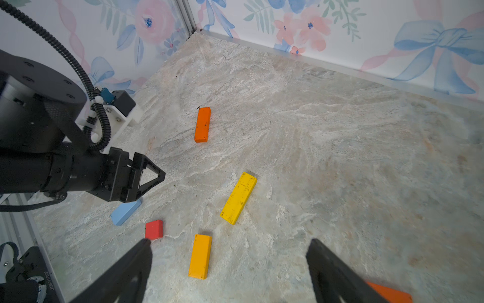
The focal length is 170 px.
How close are the fingertips to the yellow block located at [234, 205], distance-wise, in centimeters? Answer: Straight-line range from the fingertips to the yellow block located at [234, 205]: 22.0 centimetres.
If I wanted my jaws lined up with the light blue block located at [126, 208], how far would I slide sideways, in centimeters? Answer: Taken left-right from the claw, the light blue block located at [126, 208] is located 22.1 centimetres left.
Compute the distance between the fingertips and the small red block located at [153, 227]. [centimeters] Answer: The small red block located at [153, 227] sits 28.8 centimetres from the gripper's fingertips.
How far do I need to slide sideways to line up with the orange block located at [204, 111], in centimeters? Answer: With respect to the gripper tips, the lateral displacement of the orange block located at [204, 111] is 7.1 centimetres left.
Approach-axis distance from fingertips to the light blue block located at [126, 208], please. [centimeters] Answer: The along-axis distance from the fingertips to the light blue block located at [126, 208] works out to 20.4 centimetres.
